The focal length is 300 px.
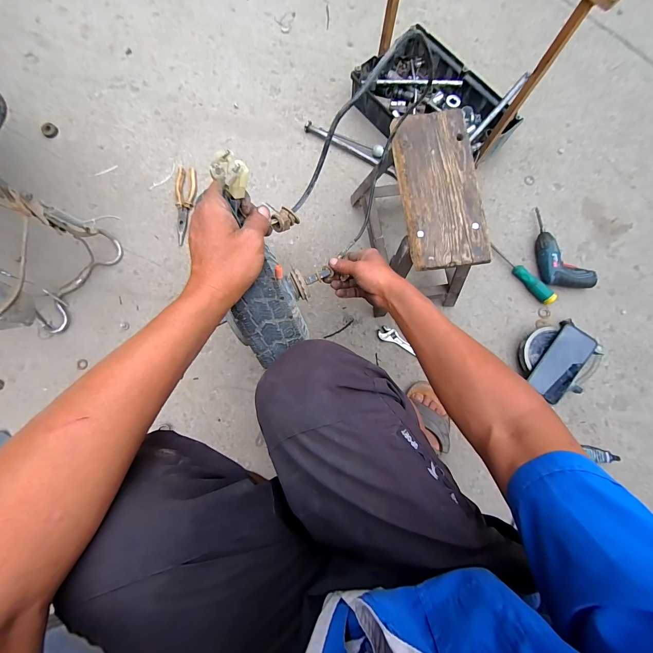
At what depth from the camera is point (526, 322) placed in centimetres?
66.4

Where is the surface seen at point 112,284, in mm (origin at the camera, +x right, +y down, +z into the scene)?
(-483, -96, 686)

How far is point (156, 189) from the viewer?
72.3 cm

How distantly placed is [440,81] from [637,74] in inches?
17.83

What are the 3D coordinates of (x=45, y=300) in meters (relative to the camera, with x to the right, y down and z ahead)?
(-0.606, -0.056, 0.656)

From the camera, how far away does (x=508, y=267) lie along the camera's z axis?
2.241ft

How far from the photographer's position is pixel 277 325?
0.347 m

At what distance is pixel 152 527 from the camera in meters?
0.205

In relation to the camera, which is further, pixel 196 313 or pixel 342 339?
pixel 342 339

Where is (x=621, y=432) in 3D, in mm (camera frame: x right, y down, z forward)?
(585, 211, 604)

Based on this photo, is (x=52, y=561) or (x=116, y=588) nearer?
(x=52, y=561)

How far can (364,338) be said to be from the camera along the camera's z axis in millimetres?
679

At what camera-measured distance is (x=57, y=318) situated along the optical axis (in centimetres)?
67.0

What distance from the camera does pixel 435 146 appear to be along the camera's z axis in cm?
47.0

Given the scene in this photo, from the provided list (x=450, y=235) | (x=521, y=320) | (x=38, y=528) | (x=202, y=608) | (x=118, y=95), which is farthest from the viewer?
(x=118, y=95)

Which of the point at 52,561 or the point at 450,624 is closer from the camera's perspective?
the point at 52,561

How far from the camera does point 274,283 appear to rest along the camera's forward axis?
0.347 metres

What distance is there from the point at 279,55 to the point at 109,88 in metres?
0.428

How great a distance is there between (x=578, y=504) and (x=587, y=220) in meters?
0.701

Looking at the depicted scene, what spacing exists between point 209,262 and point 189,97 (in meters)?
0.729

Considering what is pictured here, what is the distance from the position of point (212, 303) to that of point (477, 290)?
61.1cm

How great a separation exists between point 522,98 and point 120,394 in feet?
2.395

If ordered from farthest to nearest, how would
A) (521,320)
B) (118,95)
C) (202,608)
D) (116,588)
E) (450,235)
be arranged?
(118,95) > (521,320) > (450,235) > (202,608) > (116,588)
